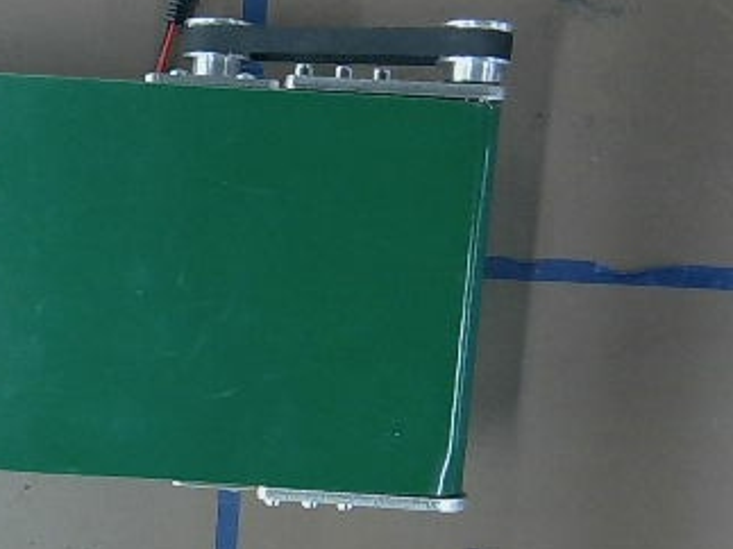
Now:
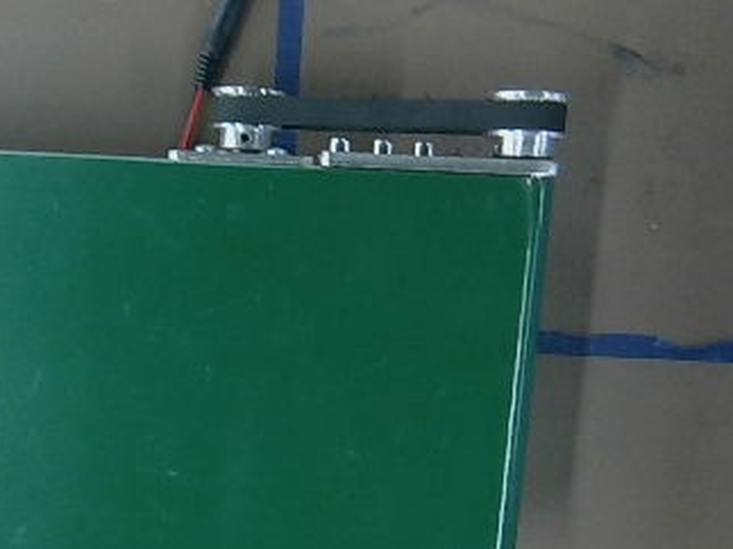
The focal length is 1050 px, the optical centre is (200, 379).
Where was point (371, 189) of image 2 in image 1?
[332, 111]
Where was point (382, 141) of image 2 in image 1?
[343, 67]
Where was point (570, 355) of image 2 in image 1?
[517, 279]
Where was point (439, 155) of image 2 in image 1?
[395, 79]
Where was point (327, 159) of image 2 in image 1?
[292, 83]
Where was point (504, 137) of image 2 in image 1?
[456, 63]
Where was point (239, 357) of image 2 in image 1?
[209, 268]
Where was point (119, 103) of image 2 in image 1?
[95, 36]
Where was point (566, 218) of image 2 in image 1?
[512, 148]
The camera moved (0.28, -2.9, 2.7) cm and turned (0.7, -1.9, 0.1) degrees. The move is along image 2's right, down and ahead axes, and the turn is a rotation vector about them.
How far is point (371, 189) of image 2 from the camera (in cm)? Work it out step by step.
In image 1: (332, 111)
Lens distortion: small
Without the rotation = (332, 111) rotated by (-0.7, 1.9, -0.1) degrees = (367, 123)
Parallax in y = 123 - 189 = -66 px
Pixels from centre = 123 - 379 = -256 px
Depth = (focal length * move down - pixels from centre * move ahead) / parallax = (1050 * (-2.9) - (-256) * 2.7) / (-66) = (-3045 - (-691.2)) / (-66) = -2353.8 / (-66) = 35.7 cm
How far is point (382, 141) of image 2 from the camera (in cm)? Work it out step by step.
In image 1: (343, 67)
Lens distortion: small
Without the rotation = (343, 67) rotated by (-0.7, 1.9, -0.1) degrees = (378, 79)
Parallax in y = 79 - 141 = -62 px
Pixels from centre = 79 - 379 = -300 px
Depth = (focal length * move down - pixels from centre * move ahead) / parallax = (1050 * (-2.9) - (-300) * 2.7) / (-62) = (-3045 - (-810)) / (-62) = -2235 / (-62) = 36.0 cm
